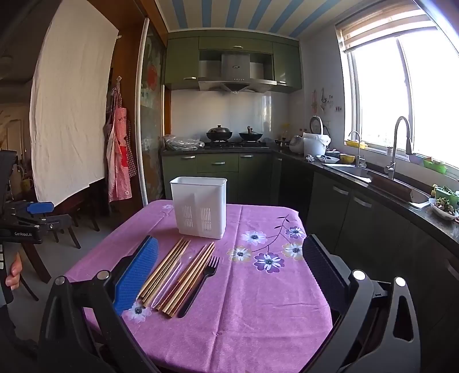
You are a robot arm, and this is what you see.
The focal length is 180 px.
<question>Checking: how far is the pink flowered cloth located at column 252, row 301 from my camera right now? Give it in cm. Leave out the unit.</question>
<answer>27.6</answer>
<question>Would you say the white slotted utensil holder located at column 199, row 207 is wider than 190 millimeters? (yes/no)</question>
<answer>no</answer>
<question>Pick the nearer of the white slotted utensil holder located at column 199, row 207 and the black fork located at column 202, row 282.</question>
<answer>black fork</answer>
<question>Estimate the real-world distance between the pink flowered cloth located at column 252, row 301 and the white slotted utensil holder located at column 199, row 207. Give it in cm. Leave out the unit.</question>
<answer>26.2</answer>
